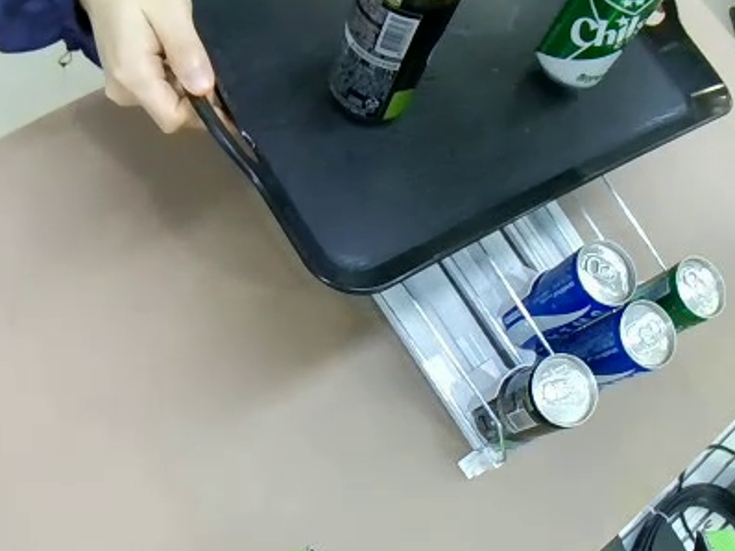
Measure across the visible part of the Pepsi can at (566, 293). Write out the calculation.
Physical size ≈ 4.9 cm
Endpoints: (552, 268), (585, 324)
Apparent size = sqrt((585 - 552)^2 + (324 - 268)^2) = 65 px
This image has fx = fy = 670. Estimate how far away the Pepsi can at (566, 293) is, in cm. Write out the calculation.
Distance from the camera = focal length * physical size / apparent size = 670 * 4.9 / 65 = 50.5 cm
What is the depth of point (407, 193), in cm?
42.3
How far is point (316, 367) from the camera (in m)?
0.530
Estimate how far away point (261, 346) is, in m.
0.518
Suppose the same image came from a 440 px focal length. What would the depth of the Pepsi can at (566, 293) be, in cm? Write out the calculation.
Distance from the camera = focal length * physical size / apparent size = 440 * 4.9 / 65 = 33.2 cm
